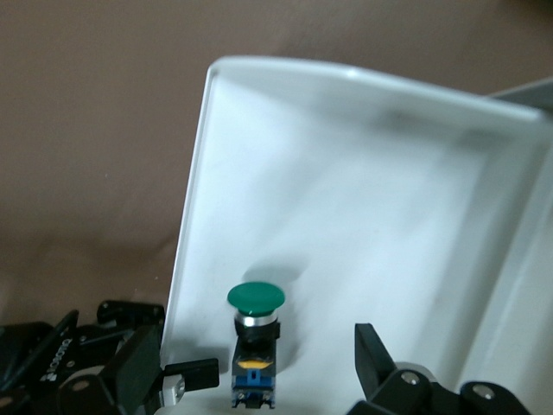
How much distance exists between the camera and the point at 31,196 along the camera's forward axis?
314mm

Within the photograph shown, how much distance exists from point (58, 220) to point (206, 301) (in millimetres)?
182

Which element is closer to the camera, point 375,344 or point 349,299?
point 375,344

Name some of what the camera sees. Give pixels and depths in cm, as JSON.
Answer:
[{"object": "drawer floor", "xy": [363, 191], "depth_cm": 23.1}, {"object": "green-capped button", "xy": [257, 298], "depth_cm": 22.5}]

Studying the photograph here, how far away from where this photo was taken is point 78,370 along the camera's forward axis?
264 mm

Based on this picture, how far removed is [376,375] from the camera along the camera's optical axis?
0.115m

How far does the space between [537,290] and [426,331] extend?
0.078 meters

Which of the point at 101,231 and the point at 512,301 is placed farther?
the point at 101,231

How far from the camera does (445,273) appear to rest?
0.785 feet

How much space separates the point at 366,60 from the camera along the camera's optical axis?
292 mm

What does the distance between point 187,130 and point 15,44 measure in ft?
0.532

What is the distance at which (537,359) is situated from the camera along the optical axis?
203mm

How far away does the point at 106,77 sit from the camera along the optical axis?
0.961ft

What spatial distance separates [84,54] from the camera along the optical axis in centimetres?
28.9

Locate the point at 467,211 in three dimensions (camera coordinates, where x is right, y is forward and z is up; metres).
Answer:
(0.130, 0.229, -0.002)

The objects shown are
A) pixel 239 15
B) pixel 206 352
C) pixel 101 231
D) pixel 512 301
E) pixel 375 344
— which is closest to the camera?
pixel 375 344

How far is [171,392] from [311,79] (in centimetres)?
23.3

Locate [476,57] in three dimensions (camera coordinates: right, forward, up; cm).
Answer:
(17.4, 29.2, 13.3)
